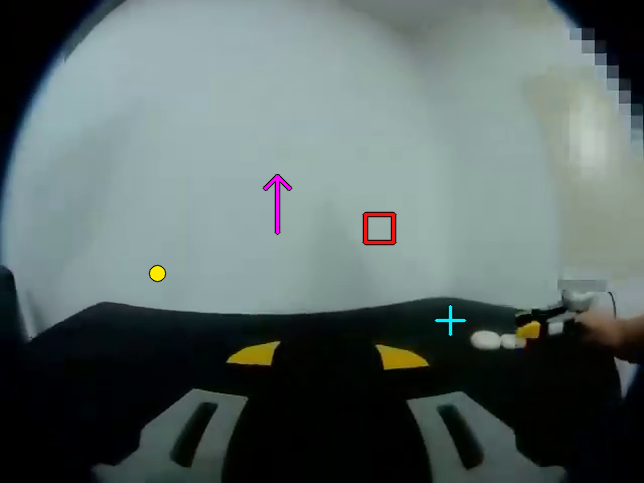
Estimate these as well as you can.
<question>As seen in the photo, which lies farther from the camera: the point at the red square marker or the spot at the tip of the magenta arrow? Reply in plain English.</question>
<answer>The point at the red square marker is the more distant one.</answer>
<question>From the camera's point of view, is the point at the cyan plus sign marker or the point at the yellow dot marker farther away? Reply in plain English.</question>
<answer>Looks like the point at the cyan plus sign marker.</answer>
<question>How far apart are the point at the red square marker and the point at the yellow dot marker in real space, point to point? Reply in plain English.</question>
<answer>I'd say 62.2 centimetres.</answer>
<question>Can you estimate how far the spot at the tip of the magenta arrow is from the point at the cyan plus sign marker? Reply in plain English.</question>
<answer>Looks like 57.3 centimetres.</answer>
